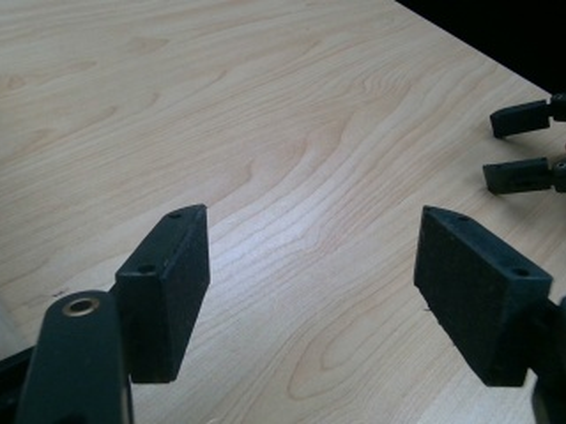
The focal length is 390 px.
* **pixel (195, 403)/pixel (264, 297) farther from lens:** Pixel (264, 297)
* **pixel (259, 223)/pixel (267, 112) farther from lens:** Pixel (267, 112)
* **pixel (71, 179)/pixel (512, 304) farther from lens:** Pixel (71, 179)
